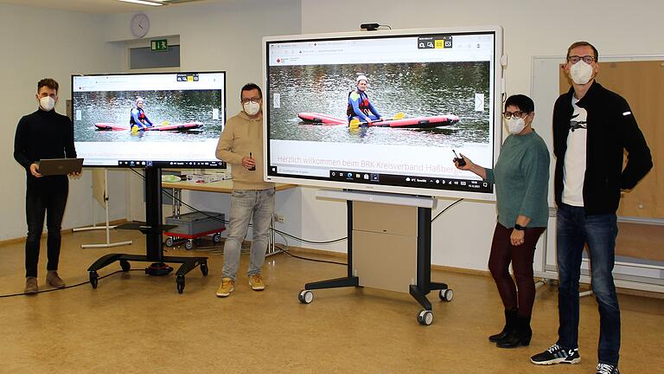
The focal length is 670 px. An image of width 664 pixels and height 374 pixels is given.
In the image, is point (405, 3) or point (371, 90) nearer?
point (371, 90)

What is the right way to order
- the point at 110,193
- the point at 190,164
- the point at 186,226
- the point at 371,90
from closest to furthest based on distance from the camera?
the point at 371,90
the point at 190,164
the point at 186,226
the point at 110,193

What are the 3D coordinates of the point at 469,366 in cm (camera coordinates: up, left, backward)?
(-104, -79, -388)

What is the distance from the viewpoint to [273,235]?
278 inches

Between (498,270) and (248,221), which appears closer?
(498,270)

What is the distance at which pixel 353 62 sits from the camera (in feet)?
15.8

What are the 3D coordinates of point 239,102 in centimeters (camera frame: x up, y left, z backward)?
(96, 106, -762)

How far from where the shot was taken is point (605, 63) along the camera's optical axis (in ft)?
16.5

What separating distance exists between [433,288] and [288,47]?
6.98ft

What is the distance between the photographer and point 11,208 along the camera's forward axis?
7.69m

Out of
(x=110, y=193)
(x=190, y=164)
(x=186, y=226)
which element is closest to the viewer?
(x=190, y=164)

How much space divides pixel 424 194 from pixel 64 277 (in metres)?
3.39

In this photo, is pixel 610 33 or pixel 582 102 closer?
pixel 582 102

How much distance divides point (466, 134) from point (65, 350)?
2.89m

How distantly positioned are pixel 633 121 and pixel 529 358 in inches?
59.8

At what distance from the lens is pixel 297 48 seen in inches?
197

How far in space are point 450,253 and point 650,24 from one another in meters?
2.56

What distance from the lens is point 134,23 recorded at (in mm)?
8352

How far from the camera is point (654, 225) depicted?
17.2 feet

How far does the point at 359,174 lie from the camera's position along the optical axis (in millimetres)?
4855

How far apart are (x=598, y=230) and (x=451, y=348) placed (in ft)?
4.02

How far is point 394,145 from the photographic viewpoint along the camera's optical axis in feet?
15.3

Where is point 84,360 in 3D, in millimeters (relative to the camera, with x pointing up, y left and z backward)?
(-1033, 1477, -3982)
